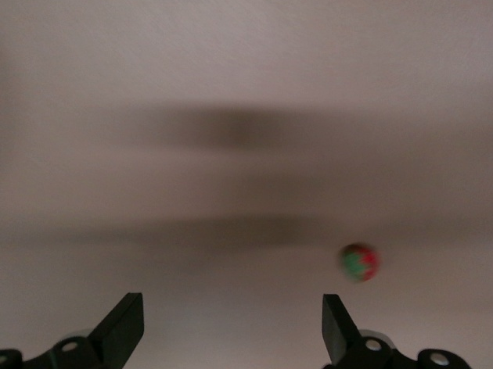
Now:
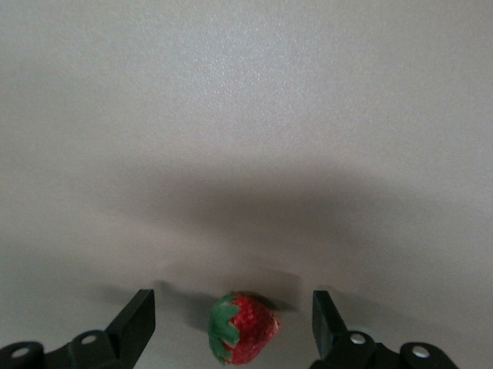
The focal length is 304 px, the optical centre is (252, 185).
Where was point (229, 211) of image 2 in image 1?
[334, 206]
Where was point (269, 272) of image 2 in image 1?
[361, 231]
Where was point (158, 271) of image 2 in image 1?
[300, 249]
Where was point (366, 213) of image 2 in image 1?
[408, 187]
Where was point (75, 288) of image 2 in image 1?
[254, 271]
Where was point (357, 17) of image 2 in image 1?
[388, 85]
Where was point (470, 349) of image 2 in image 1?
[472, 239]
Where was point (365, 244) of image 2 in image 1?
[410, 203]
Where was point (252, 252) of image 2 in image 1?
[350, 224]
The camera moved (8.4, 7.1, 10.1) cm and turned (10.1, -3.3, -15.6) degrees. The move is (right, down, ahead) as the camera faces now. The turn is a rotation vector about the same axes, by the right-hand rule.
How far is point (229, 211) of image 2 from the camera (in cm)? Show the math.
Match in image 1: (334, 206)
Lens distortion: small
Without the rotation = (334, 206) rotated by (-10.1, 3.3, 15.6) degrees = (339, 286)
Shift in x = 339 − 229 = 110 px
Pixels from centre = 339 − 252 = 87 px
Depth = (focal length × move right − pixels from centre × move ahead) ÷ shift = (304 × 8.4 − 87 × 10.1) ÷ 110 = (2553.6 − 878.7) ÷ 110 = 1674.9 ÷ 110 = 15.2 cm
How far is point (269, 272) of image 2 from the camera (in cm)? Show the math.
Match in image 1: (361, 231)
Lens distortion: small
Without the rotation = (361, 231) rotated by (-10.1, 3.3, 15.6) degrees = (362, 322)
Shift in x = 362 − 269 = 93 px
Pixels from centre = 362 − 252 = 110 px
Depth = (focal length × move right − pixels from centre × move ahead) ÷ shift = (304 × 8.4 − 110 × 10.1) ÷ 93 = (2553.6 − 1111) ÷ 93 = 1442.6 ÷ 93 = 15.5 cm
